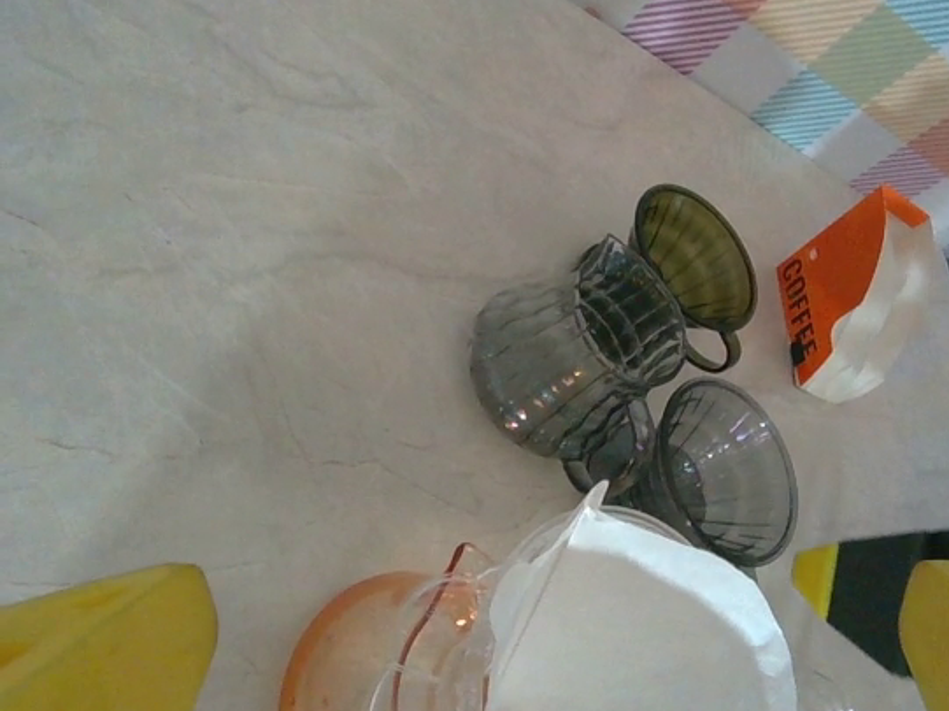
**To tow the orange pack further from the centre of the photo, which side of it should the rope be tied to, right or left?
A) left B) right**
B

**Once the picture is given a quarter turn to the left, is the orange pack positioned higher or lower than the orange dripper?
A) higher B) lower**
A

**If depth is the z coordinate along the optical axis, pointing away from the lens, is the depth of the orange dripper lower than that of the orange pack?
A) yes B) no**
A

